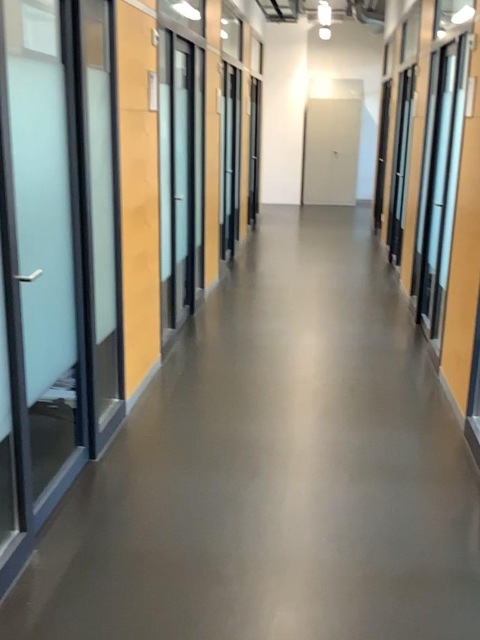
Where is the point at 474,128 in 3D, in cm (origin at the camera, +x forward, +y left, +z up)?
(445, -116, 95)

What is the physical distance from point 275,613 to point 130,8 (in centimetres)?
328

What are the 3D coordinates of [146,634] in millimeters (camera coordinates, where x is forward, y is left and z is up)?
(2678, 291, -977)

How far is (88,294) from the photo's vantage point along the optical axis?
13.1ft

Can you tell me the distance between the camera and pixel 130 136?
4.80 metres

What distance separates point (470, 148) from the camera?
4490 millimetres

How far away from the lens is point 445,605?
2.88 metres

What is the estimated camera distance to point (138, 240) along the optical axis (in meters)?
5.03

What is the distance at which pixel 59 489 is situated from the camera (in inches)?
146

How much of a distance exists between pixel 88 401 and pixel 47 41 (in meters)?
1.55

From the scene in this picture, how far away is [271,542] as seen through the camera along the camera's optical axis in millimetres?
3296

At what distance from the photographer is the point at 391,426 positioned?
15.0 feet

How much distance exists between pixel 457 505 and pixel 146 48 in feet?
10.0

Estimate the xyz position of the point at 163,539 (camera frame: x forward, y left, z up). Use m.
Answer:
(3.31, 0.29, -0.83)

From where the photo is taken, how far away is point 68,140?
148 inches
